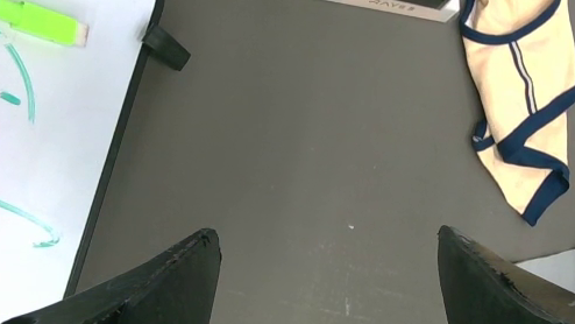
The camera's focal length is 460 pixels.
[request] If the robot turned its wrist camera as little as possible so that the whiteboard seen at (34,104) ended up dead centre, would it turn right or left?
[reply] left
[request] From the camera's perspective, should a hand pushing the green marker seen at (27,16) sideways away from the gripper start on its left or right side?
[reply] right
